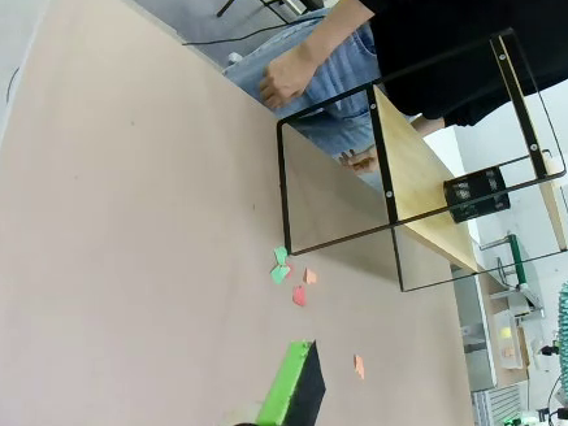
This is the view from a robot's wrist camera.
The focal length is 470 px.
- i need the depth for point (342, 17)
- approx. 32.9 inches
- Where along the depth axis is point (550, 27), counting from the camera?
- approx. 30.3 inches
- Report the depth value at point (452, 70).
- approx. 34.9 inches
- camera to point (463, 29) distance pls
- approx. 32.1 inches
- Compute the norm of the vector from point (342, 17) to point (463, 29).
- approx. 9.2 inches
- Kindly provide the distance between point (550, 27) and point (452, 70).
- approx. 8.8 inches
